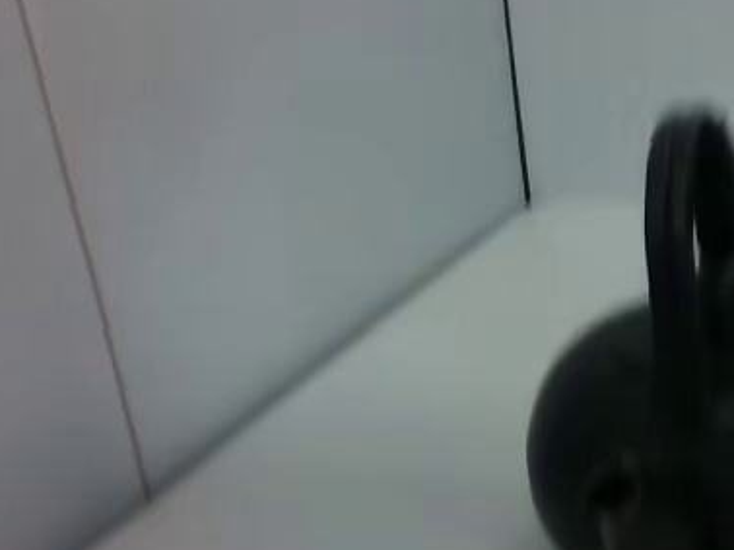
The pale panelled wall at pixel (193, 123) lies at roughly 55.7cm from the camera.
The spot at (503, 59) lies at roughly 80.9cm from the camera.
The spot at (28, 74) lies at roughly 47.7cm from the camera.
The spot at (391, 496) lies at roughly 49.9cm from the camera.
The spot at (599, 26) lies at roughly 78.3cm from the camera.
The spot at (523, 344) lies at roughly 62.0cm from the camera.
